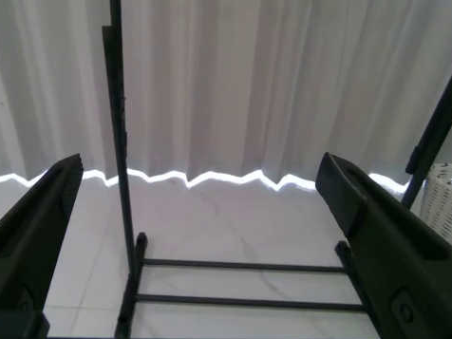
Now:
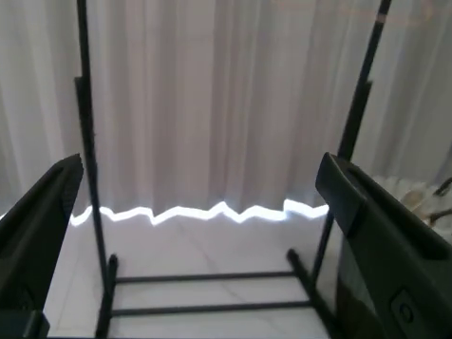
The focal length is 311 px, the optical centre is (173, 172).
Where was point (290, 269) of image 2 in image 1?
[340, 264]
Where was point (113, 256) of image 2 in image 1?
[141, 235]
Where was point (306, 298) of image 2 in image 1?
[357, 301]
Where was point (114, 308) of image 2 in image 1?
[140, 292]
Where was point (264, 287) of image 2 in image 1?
[308, 283]
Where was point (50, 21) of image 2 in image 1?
out of view
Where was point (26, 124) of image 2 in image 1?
[57, 87]
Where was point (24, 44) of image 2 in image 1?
out of view
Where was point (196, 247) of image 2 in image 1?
[233, 230]
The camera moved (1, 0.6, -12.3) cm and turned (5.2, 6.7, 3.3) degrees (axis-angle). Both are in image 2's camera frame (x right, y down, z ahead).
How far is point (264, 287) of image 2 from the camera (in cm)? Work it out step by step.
In image 1: (308, 283)
Lens distortion: small
With the camera's turn undone = (308, 283) rotated by (-5.2, -6.7, -3.3) degrees = (277, 303)
Disparity in y = 303 - 287 = 16 px
Pixels from centre = 303 - 172 = 131 px
Depth = (focal length · move down - pixels from centre · move ahead) / disparity = (311 · 0.6 - 131 · (-12.3)) / 16 = (186.6 - (-1611.3)) / 16 = 1797.9 / 16 = 112.4 cm
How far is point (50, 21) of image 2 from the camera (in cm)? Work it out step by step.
In image 1: out of view, so can't triangulate
Depth by eye ≈ 111.4 cm
